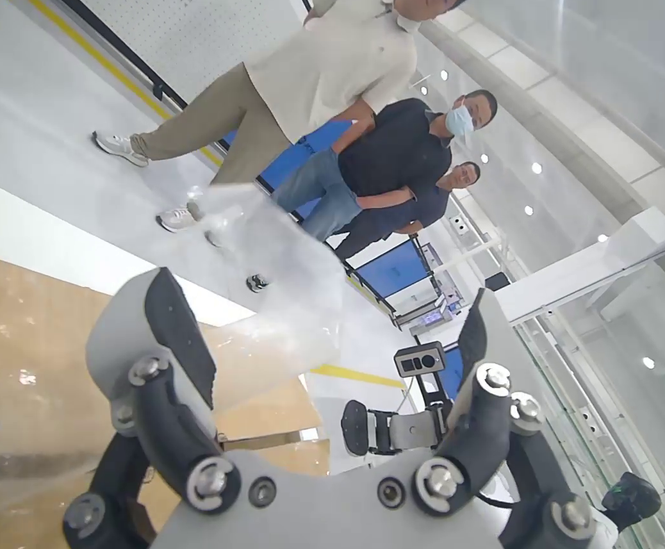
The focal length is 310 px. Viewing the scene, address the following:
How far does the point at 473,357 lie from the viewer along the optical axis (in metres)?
0.097

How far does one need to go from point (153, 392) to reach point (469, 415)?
2.93 inches

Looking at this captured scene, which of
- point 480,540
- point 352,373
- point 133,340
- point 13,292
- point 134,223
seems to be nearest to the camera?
point 480,540

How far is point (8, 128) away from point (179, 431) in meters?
1.554

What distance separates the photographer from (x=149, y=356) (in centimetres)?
7.6

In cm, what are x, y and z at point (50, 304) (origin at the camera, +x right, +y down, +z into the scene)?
(-17.5, 1.9, 17.9)

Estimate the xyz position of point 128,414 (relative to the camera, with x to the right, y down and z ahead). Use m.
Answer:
(-0.051, 0.035, 0.074)

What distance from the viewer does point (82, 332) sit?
0.620ft

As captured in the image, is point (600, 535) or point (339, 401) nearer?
point (600, 535)

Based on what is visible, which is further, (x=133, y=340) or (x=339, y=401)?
(x=339, y=401)

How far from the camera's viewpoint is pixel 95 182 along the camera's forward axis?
1.247 m

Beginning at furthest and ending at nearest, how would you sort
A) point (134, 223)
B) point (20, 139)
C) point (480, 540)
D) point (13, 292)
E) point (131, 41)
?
point (131, 41) > point (134, 223) > point (20, 139) > point (13, 292) > point (480, 540)

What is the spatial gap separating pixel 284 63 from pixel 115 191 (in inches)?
36.02

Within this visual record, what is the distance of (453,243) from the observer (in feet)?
17.025

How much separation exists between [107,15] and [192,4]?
0.485 m

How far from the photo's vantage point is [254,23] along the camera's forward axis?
187.4 centimetres

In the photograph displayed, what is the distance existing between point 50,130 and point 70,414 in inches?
61.21

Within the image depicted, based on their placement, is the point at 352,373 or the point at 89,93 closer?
the point at 89,93

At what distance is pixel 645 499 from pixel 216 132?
2513 millimetres

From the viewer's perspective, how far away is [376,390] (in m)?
3.058

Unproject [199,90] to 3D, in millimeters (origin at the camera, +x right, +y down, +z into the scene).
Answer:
(-939, -1304, 2100)

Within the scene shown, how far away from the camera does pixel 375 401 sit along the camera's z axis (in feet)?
9.422

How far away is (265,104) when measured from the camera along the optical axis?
4.092 ft
